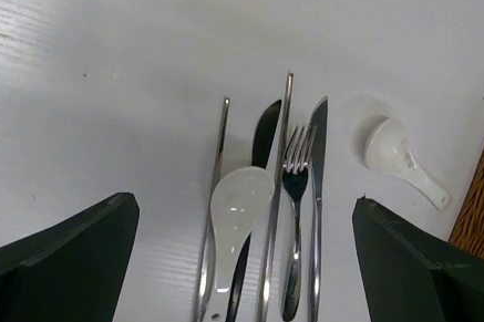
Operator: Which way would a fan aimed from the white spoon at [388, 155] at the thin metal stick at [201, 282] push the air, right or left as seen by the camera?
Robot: Left
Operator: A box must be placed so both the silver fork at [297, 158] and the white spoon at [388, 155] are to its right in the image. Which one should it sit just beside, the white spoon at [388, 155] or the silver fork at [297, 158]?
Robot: The silver fork
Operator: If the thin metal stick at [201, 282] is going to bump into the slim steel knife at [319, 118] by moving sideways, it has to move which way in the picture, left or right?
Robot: Right
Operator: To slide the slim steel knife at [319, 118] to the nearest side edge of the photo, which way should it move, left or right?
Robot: Right
